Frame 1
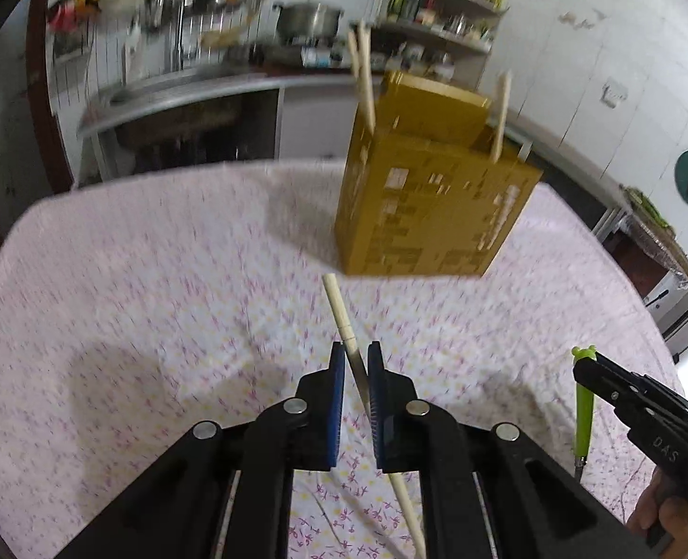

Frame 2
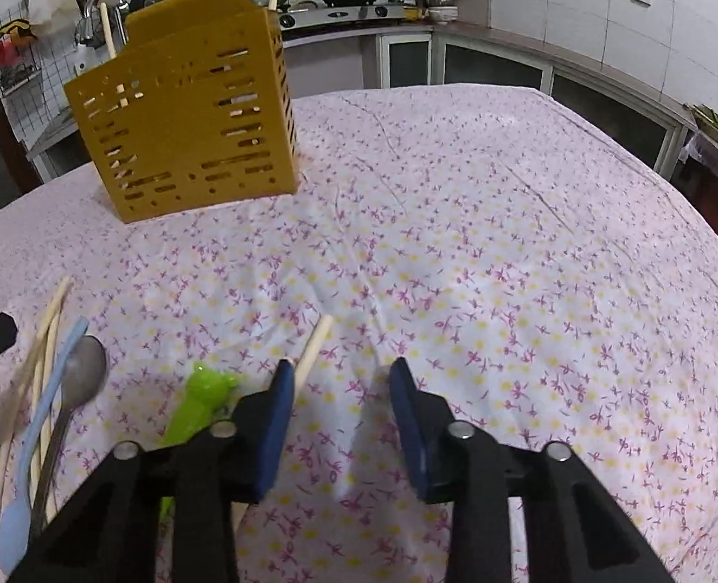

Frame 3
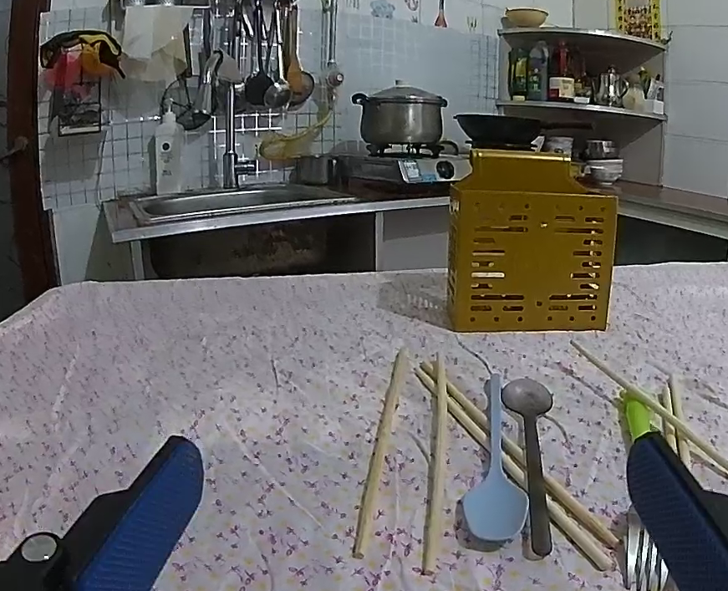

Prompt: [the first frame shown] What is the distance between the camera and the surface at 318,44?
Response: Maybe 84.5 cm.

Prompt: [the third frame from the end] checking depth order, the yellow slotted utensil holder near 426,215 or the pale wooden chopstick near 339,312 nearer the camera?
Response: The closer one is the pale wooden chopstick.

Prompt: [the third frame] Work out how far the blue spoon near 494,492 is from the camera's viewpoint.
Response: About 24.3 cm from the camera.

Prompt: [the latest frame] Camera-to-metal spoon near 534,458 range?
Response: Estimated at 26.5 cm.

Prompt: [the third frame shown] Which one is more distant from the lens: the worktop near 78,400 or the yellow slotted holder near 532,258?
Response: The yellow slotted holder is further.

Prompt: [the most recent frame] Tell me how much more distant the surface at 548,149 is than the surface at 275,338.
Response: 158.0 cm.

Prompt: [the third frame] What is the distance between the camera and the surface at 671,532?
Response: It's about 7.8 cm away.

